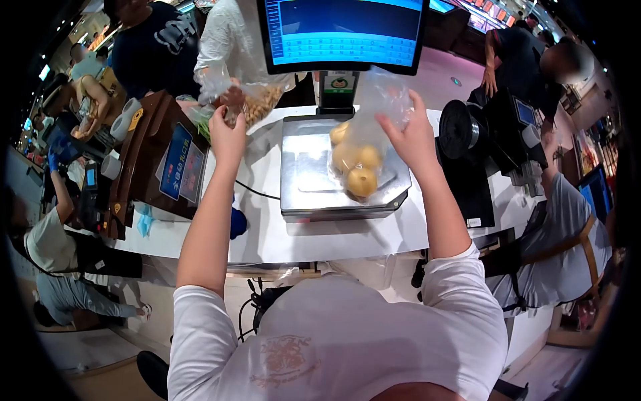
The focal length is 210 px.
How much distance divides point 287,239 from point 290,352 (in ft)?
1.463

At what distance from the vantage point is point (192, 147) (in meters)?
0.609

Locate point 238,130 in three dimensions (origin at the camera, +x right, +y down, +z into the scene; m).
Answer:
(-0.160, -0.128, 0.371)

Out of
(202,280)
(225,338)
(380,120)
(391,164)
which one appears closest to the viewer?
(225,338)

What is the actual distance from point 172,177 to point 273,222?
361 millimetres

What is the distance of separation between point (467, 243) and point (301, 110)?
72.7 centimetres

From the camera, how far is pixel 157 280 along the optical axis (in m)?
0.939

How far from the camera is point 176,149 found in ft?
1.691

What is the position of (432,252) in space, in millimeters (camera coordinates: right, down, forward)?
(232, 117, 362)

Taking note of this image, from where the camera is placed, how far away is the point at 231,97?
18.39 inches

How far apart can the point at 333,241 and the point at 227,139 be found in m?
0.436

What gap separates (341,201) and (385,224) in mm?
233

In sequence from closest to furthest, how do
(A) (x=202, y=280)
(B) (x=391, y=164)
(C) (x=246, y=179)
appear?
(A) (x=202, y=280)
(B) (x=391, y=164)
(C) (x=246, y=179)

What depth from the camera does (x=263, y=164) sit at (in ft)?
2.364

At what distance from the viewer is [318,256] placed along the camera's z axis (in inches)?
24.86

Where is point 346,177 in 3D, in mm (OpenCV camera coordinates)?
(64, -42, 478)

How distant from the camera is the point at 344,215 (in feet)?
1.798

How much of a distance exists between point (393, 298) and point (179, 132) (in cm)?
158.6

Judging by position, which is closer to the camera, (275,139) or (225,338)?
(225,338)

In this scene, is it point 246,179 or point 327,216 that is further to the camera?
point 246,179

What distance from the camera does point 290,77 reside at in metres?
0.804

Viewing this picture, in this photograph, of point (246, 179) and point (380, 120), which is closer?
point (380, 120)

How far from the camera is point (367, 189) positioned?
0.469m
